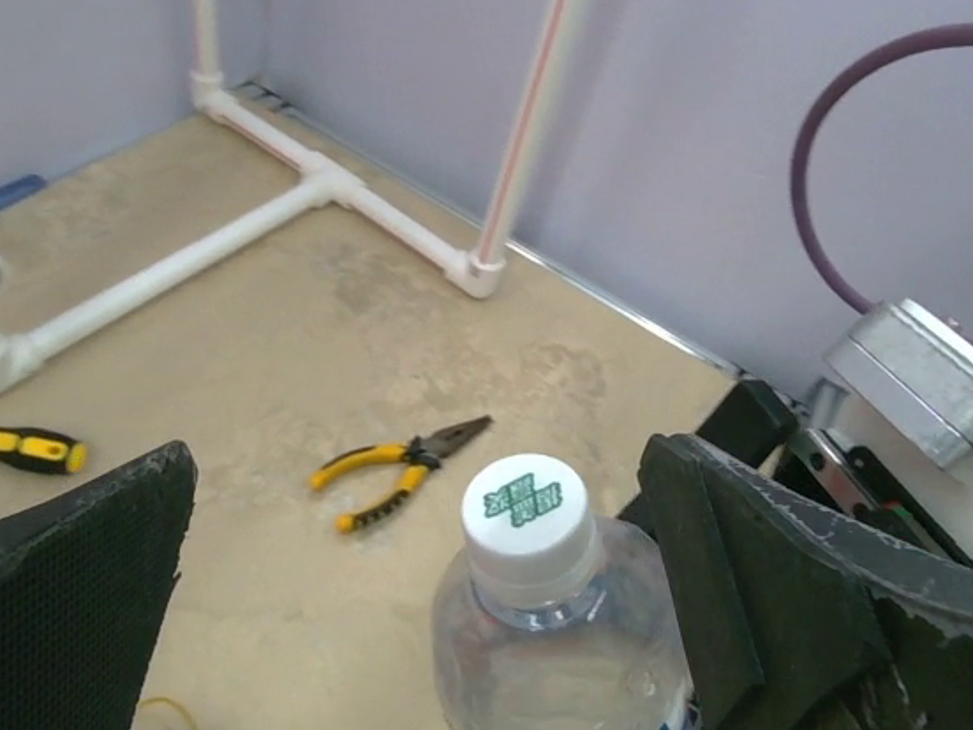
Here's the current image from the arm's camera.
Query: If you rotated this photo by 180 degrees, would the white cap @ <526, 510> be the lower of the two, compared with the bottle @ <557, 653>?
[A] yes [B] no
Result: A
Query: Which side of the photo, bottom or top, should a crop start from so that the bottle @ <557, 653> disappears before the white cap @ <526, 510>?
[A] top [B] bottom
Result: B
